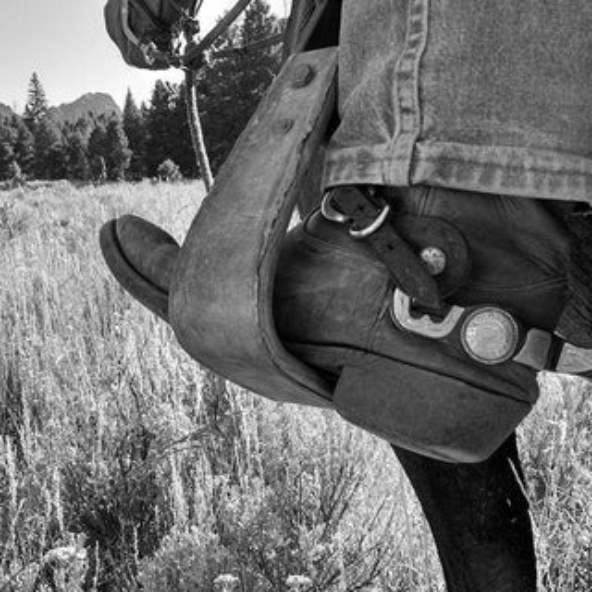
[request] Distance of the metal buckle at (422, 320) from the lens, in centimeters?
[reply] 81.7 centimeters.
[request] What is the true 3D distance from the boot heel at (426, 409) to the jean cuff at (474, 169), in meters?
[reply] 0.170 meters.
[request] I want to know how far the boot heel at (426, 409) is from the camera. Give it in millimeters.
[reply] 830 millimeters.
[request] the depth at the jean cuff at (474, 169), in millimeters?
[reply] 786 millimeters.
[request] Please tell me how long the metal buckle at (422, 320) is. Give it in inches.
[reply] 1.8 inches.
